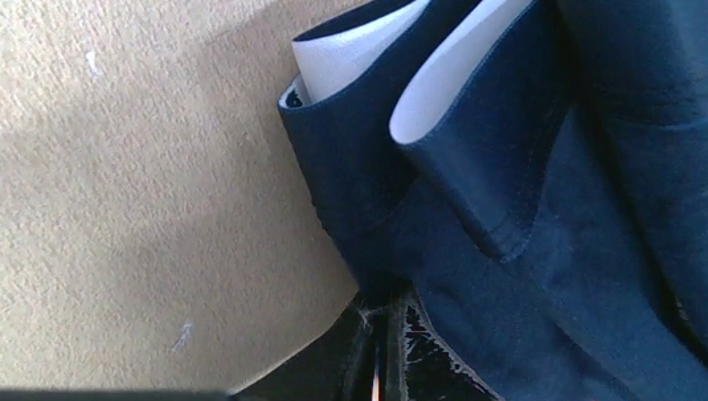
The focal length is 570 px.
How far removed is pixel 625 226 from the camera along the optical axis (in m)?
0.12

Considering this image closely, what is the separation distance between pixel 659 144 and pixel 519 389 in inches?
3.02

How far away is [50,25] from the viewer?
0.10m

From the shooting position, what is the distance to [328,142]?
0.11 metres

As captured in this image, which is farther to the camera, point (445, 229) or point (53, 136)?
point (445, 229)

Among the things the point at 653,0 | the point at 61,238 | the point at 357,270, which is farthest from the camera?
the point at 357,270

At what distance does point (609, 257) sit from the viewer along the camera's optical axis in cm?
12.7

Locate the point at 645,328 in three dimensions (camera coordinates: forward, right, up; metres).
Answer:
(0.133, 0.072, -0.032)

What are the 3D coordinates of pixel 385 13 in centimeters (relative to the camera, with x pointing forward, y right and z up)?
(11.8, 0.7, 3.9)

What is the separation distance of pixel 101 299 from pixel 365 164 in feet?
0.19

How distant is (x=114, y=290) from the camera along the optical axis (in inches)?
4.55

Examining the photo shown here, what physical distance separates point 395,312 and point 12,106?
78 mm

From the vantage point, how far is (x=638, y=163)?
107 mm

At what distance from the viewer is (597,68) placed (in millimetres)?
99

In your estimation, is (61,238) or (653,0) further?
(61,238)

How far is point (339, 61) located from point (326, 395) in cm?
6.2

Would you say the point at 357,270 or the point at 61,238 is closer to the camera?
the point at 61,238

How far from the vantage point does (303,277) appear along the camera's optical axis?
0.455ft

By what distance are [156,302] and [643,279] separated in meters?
0.11

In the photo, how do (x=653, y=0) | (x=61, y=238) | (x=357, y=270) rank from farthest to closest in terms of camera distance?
(x=357, y=270), (x=61, y=238), (x=653, y=0)

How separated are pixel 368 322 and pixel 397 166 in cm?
3.3

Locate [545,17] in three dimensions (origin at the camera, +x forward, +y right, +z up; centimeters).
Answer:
(10.4, 3.6, 3.5)

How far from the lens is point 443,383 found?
0.275ft
